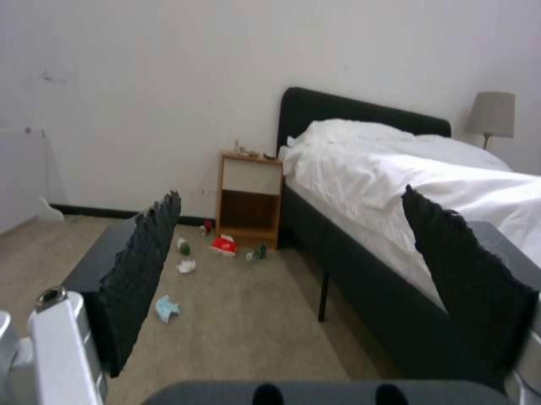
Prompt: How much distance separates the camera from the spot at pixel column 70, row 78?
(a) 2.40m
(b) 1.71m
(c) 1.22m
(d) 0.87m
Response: (b) 1.71m

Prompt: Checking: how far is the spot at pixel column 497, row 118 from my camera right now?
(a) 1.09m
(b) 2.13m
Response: (b) 2.13m

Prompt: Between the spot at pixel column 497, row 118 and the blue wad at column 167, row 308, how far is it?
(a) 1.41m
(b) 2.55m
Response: (b) 2.55m

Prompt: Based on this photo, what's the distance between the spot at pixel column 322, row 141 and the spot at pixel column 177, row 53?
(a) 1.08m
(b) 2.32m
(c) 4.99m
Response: (a) 1.08m

